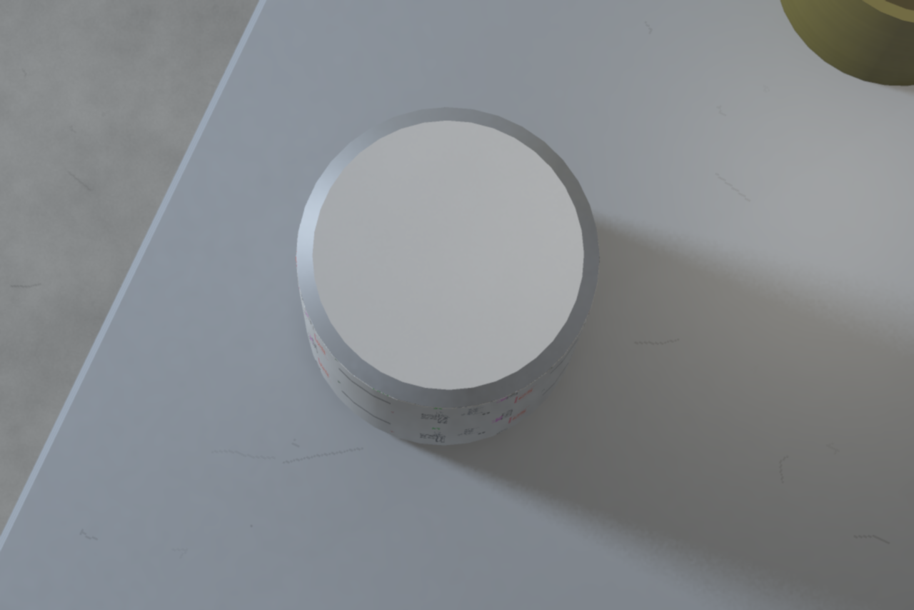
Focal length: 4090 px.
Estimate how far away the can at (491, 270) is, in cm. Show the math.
Physical size ~ 7.3 cm
Edge pixels: (299, 290), (599, 260)
Apparent size = sqrt((599 - 299)**2 + (290 - 260)**2) = 301 px
Depth = focal length * physical size / apparent size = 4090 * 7.3 / 301 = 99.2 cm
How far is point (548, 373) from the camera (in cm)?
100.6
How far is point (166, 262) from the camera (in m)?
1.102
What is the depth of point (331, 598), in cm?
109.2
